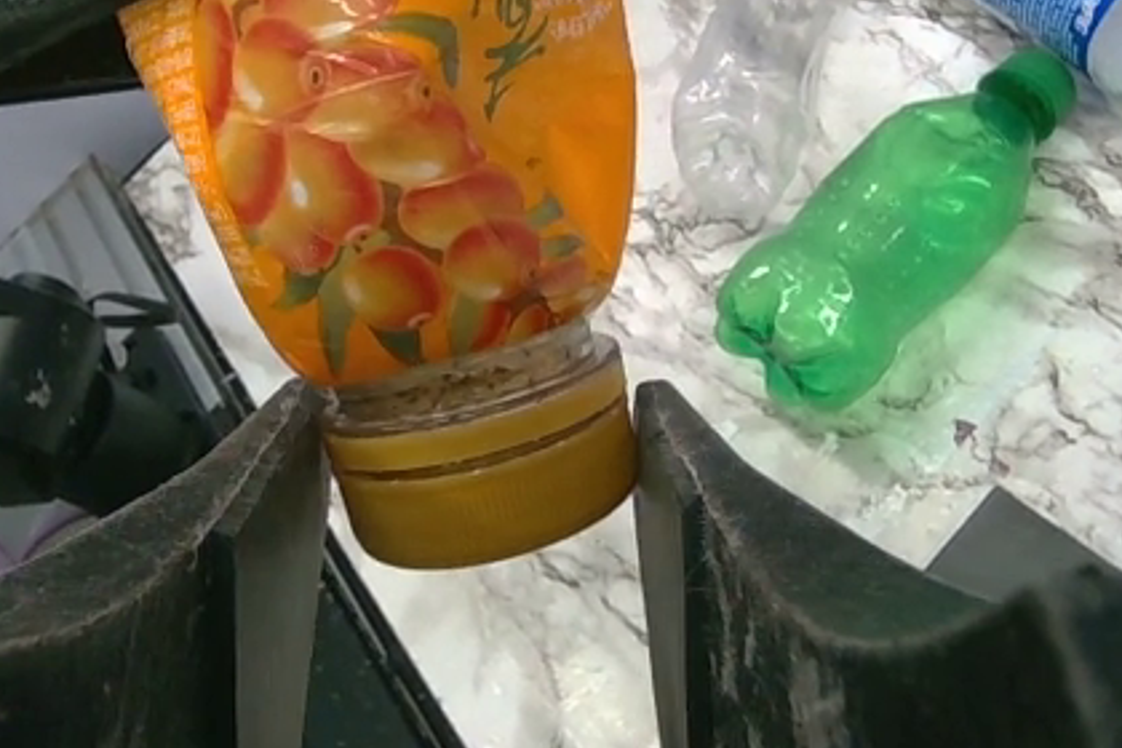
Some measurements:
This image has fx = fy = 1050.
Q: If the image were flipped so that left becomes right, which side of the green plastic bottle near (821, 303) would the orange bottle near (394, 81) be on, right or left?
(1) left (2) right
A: 2
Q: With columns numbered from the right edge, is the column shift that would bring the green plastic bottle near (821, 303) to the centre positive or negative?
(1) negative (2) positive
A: 2
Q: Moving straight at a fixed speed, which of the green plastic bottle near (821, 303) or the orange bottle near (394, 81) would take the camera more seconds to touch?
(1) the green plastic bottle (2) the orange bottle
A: 1
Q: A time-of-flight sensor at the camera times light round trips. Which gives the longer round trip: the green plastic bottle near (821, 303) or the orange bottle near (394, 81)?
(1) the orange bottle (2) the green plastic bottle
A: 2
